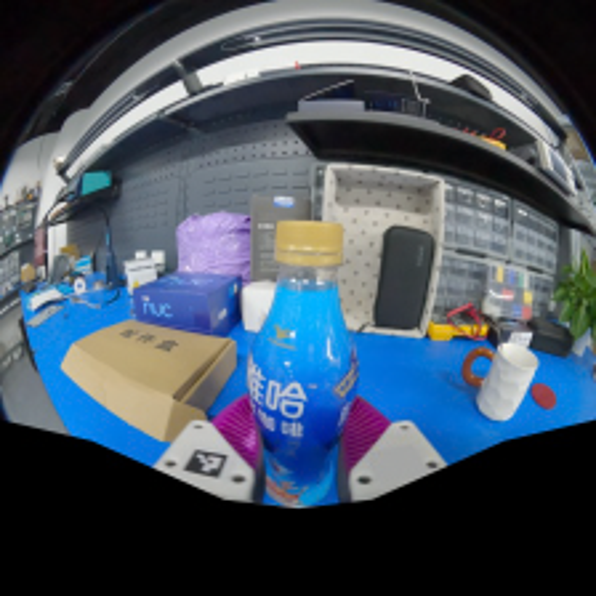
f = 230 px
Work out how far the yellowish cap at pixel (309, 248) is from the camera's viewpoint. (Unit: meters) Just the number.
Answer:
0.082
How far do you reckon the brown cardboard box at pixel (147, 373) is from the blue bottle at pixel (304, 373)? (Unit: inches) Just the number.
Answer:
8.8
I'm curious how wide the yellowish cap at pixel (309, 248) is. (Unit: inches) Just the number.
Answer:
0.6
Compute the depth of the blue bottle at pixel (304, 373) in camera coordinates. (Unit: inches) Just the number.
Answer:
3.3
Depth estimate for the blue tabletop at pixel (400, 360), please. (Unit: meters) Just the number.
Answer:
0.381
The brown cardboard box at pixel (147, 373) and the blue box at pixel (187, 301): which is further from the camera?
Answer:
blue box
